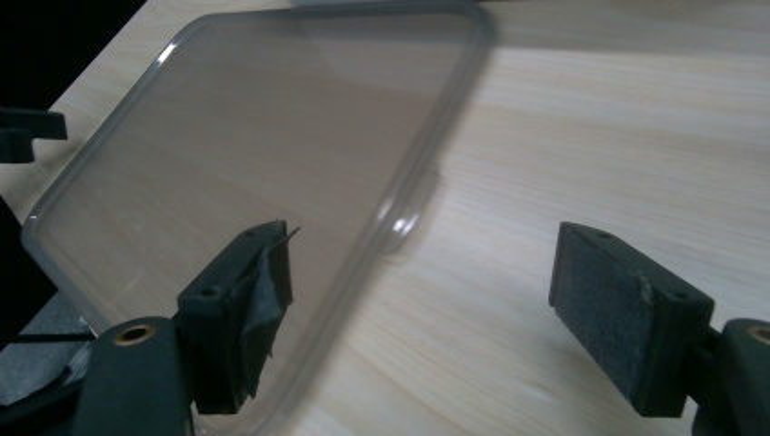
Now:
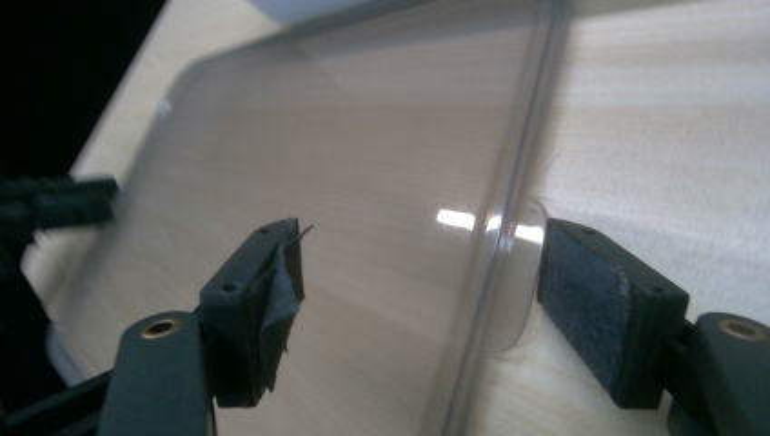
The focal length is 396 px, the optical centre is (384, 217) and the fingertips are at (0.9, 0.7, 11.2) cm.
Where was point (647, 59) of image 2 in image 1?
[538, 81]
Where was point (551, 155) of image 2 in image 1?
[459, 134]
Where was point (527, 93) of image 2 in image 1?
[452, 90]
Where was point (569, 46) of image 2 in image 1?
[488, 63]
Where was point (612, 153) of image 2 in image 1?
[507, 138]
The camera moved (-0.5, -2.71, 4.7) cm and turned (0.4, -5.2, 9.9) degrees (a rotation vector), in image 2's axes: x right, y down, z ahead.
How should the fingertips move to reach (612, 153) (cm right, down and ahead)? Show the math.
Match in image 1: (507, 138)
Lens distortion: small
Without the rotation = (507, 138) rotated by (-0.4, 5.2, -9.9) degrees = (531, 115)
Parallax in x = 531 - 612 = -81 px
Pixels from centre = 531 - 384 = 147 px
Depth = (focal length * move right - pixels from centre * move ahead) / parallax = (396 * (-0.5) - 147 * 4.7) / (-81) = (-198 - 690.9) / (-81) = -888.9 / (-81) = 11.0 cm
Right of the camera = (x - centre x) * depth / focal length = (612 - 384) * 11.0 / 396 = 6.3 cm
Down from the camera = (y - centre y) * depth / focal length = (153 - 217) * 11.0 / 396 = -1.8 cm
From the fingertips = (right, down, depth) - fingertips = (6.3, -1.8, 11.0) - (0.9, 0.7, 11.2) = (5.4, -2.5, -0.2) cm
Between the fingers? no
